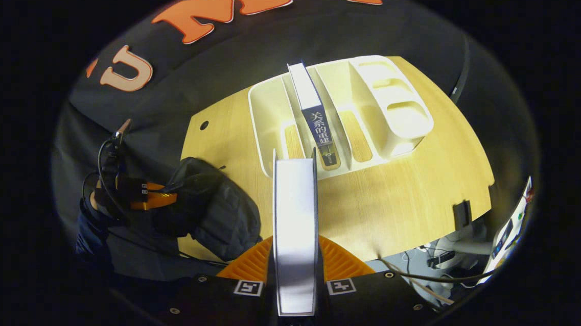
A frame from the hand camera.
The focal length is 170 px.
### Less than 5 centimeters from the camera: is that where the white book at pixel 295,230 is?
no

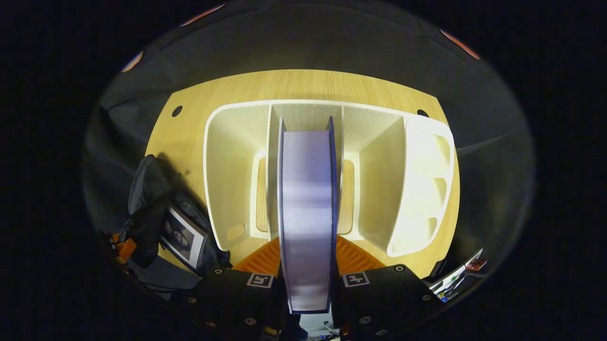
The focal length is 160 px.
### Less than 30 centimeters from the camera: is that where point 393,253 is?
yes

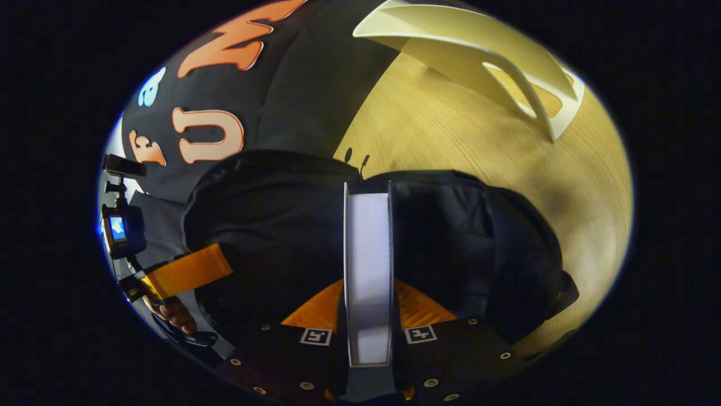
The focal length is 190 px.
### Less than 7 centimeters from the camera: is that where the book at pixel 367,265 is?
no

